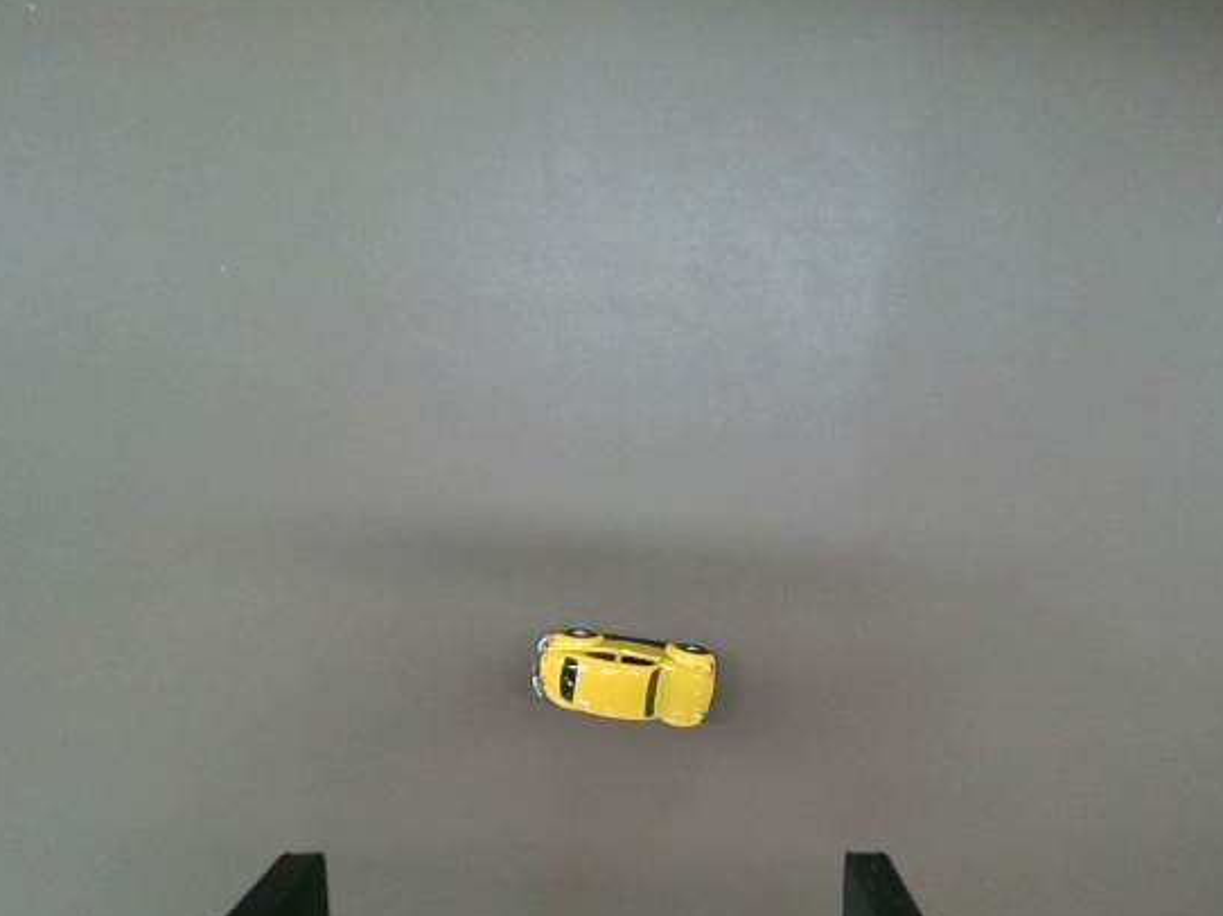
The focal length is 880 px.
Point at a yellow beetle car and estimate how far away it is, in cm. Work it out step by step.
Pixel: (628, 677)
Edges: (533, 664), (714, 689)
Apparent size = √((714 − 533)² + (689 − 664)²) = 183 px
Real size ≈ 10.9 cm
Depth = focal length × real size / apparent size = 880 × 10.9 / 183 = 52.4 cm
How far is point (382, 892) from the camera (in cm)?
57.2
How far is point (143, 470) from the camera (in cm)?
52.8
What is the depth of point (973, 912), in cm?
56.4
